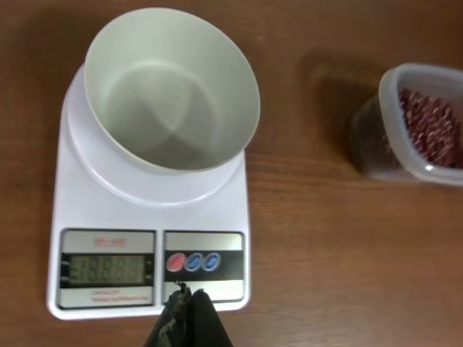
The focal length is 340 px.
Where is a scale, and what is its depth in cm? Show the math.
Position in the image: (150, 229)
Endpoints: (54, 193), (246, 193)
Size in pixels = 246 − 54 = 192 px
Actual size ≈ 15.1 cm
Distance = focal length × actual size / size in pixels = 340 × 15.1 / 192 = 26.7 cm
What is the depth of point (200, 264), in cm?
26.8
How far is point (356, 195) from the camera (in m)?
0.362
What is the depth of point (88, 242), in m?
0.243
